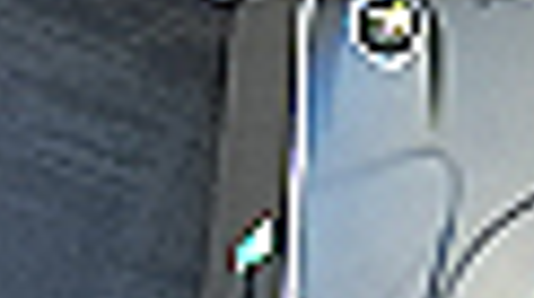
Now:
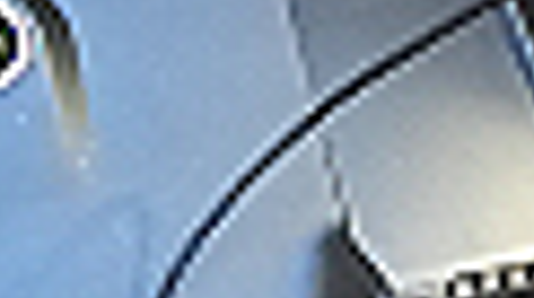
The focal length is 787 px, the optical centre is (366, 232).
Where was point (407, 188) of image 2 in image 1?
out of view
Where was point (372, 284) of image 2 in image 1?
out of view
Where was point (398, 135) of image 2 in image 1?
out of view
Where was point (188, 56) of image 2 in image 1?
[515, 83]
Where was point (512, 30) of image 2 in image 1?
out of view
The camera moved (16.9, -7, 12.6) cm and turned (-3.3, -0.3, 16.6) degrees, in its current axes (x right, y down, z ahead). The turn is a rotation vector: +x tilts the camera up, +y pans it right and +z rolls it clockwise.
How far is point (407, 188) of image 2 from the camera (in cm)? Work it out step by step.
Same point in image 1: out of view, so can't triangulate
Depth by eye ≈ 48.7 cm
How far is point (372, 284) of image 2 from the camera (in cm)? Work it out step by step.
Same point in image 1: out of view, so can't triangulate
Depth by eye ≈ 39.8 cm
